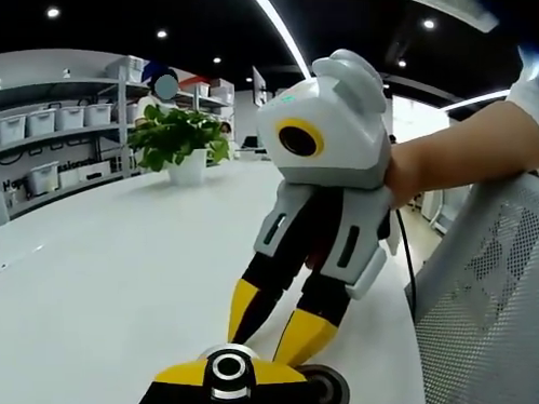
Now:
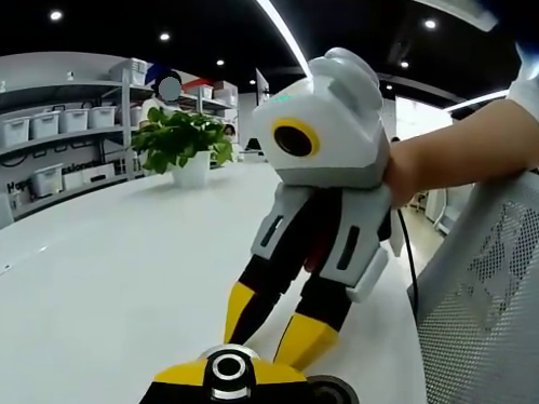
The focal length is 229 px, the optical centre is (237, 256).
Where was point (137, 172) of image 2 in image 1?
[133, 169]
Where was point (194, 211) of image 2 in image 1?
[191, 209]
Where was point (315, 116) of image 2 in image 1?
[320, 117]
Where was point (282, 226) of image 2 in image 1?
[285, 224]
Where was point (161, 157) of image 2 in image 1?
[157, 154]
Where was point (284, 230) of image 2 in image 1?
[287, 228]
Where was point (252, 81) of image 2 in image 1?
[248, 79]
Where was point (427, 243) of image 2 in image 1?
[423, 242]
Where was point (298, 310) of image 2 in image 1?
[299, 306]
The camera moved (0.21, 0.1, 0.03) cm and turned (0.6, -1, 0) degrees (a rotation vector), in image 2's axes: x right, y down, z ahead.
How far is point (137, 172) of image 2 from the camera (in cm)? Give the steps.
In image 1: (133, 169)
Lens distortion: too large to triangulate
Depth ≈ 236.0 cm
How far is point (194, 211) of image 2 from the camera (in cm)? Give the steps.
In image 1: (191, 209)
Lens distortion: small
With the camera's turn undone = (191, 209) rotated by (-0.6, 1, 0) degrees = (195, 212)
Shift in x = 195 - 194 = 1 px, too small to triangulate
Depth ≈ 48.0 cm
